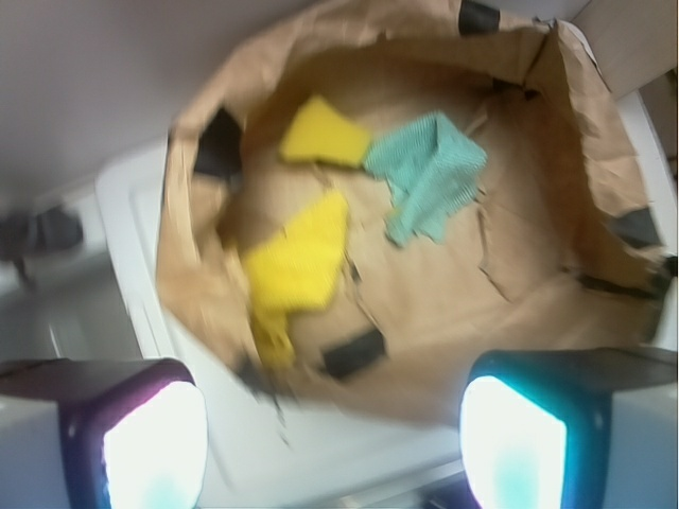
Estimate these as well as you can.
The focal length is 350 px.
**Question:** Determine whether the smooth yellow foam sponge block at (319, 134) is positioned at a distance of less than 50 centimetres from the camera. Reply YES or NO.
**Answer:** YES

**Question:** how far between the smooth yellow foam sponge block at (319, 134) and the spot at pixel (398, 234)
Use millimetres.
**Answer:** 87 millimetres

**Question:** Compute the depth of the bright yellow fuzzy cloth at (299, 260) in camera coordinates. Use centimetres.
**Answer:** 24.0 centimetres

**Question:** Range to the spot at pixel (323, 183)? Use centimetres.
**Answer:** 25.0 centimetres

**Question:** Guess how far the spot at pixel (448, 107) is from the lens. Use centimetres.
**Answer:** 24.4 centimetres

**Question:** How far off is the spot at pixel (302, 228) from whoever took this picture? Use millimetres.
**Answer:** 241 millimetres

